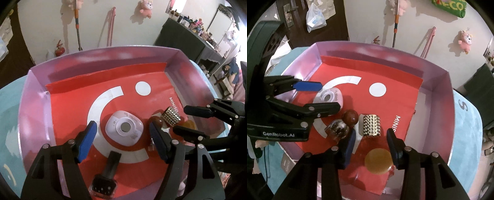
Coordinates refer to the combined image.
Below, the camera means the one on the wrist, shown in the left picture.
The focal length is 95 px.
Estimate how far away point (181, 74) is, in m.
0.201
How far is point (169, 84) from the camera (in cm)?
20.2
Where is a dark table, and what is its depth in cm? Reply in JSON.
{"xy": [185, 37], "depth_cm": 76.5}
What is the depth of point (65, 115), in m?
0.136
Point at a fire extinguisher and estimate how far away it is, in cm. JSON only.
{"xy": [59, 50], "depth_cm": 79.2}
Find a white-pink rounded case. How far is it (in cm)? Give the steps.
Location: (124, 127)
Edge pixels: (108, 119), (140, 137)
Size in the image = sqrt((140 - 108)^2 + (137 - 119)^2) = 37 px
True size: about 5.0 cm
Depth = focal length * true size / size in the image = 95 * 5.0 / 37 = 12.8 cm
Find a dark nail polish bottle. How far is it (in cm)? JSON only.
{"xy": [106, 176], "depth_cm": 9.0}
